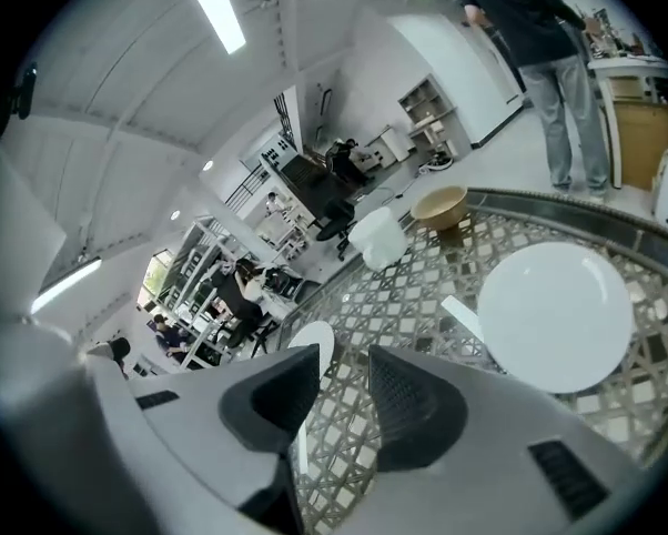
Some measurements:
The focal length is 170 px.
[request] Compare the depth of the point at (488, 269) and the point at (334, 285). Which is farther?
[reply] point at (334, 285)
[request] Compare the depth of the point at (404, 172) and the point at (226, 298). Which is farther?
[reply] point at (404, 172)
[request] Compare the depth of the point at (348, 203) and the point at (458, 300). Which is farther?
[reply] point at (348, 203)
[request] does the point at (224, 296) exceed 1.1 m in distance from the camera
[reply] yes
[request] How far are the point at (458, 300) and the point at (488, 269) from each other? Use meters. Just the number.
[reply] 0.06
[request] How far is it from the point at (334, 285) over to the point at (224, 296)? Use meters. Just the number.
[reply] 2.27
